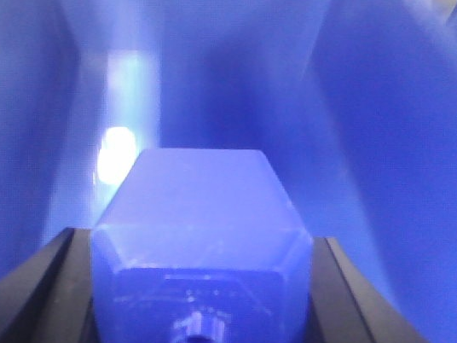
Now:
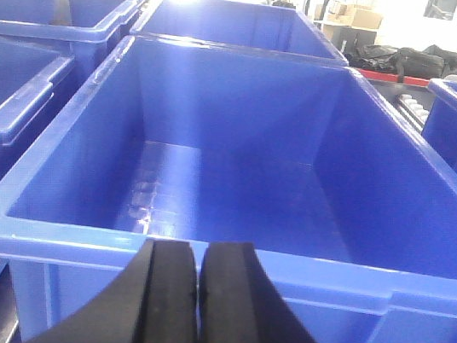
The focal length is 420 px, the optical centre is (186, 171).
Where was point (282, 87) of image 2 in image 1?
out of view
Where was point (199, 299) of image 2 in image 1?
on the gripper
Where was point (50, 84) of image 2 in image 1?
out of view
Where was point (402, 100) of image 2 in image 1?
out of view
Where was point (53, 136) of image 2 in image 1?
out of view
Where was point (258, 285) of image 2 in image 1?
on the gripper
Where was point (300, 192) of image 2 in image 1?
[297, 111]
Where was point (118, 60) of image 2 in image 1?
out of view
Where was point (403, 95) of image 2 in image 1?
out of view
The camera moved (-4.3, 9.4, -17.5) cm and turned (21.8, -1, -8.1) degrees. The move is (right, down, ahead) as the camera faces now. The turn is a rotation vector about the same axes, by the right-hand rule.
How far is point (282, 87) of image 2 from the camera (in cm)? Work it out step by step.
Same point in image 1: out of view, so can't triangulate
Depth by eye ~ 63.2 cm
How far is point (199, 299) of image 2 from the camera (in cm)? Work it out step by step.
Same point in image 1: it moves with the camera, so can't triangulate
Depth by eye ~ 9.4 cm
